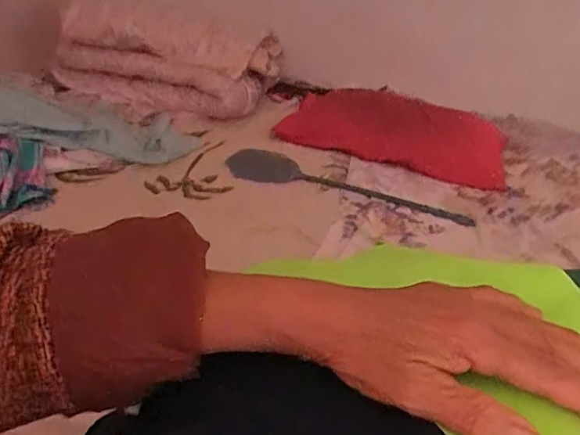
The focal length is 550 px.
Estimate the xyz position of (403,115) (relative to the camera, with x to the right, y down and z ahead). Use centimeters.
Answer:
(26.5, -23.8, 127.5)

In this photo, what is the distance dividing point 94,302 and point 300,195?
0.81m

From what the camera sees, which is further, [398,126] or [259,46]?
[259,46]

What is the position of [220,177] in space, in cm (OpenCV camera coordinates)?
(-14.4, -8.2, 113.1)

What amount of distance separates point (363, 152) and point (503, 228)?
0.37 meters

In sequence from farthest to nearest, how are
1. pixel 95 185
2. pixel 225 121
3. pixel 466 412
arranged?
1. pixel 225 121
2. pixel 95 185
3. pixel 466 412

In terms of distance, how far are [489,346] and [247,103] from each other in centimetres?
122.5

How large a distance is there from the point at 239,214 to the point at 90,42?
664 millimetres

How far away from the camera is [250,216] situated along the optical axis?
41.90 inches

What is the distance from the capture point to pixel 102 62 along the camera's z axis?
1.40m

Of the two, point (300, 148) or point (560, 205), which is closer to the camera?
point (560, 205)

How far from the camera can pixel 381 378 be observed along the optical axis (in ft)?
0.83

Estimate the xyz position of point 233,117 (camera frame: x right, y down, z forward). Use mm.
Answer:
(-148, -263, 1436)

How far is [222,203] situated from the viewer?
1.06 m

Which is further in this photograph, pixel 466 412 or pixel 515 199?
pixel 515 199

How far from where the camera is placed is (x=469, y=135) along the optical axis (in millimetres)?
1253

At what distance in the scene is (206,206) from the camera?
1.05m

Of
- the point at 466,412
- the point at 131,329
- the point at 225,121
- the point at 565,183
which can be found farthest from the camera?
the point at 225,121

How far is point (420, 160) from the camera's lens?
124.7 centimetres

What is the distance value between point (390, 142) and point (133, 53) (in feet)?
2.20

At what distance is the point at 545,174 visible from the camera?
1263mm

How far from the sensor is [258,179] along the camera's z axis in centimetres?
115.0

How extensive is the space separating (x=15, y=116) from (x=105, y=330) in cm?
123.8
